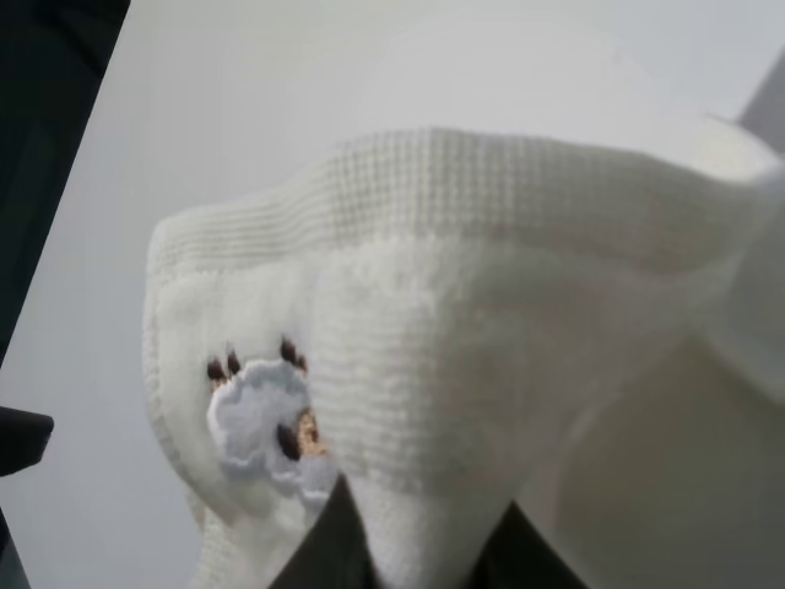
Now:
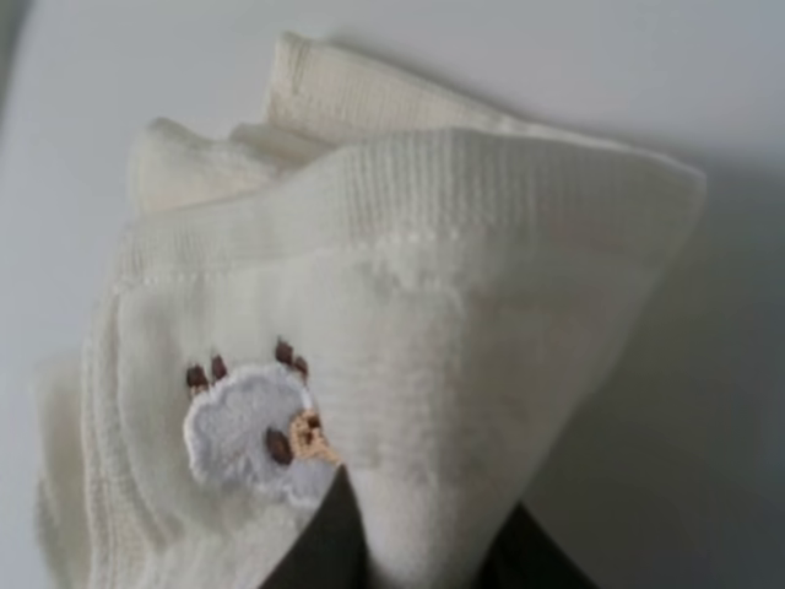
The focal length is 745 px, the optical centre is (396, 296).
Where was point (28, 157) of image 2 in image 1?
out of view
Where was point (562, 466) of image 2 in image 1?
out of view
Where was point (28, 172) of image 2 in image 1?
out of view
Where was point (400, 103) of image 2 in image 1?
out of view
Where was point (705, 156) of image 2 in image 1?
out of view
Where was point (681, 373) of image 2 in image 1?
out of view
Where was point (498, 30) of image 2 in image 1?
out of view
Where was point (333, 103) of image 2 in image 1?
out of view
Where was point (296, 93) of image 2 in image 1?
out of view
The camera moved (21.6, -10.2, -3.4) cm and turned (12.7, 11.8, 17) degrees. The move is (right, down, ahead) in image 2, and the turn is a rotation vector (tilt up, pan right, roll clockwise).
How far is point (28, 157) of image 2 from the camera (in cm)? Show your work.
Same point in image 1: out of view, so can't triangulate
Depth by eye ≈ 24.4 cm
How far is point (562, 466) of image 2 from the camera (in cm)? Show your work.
Same point in image 1: out of view, so can't triangulate
Depth by eye ≈ 14.4 cm
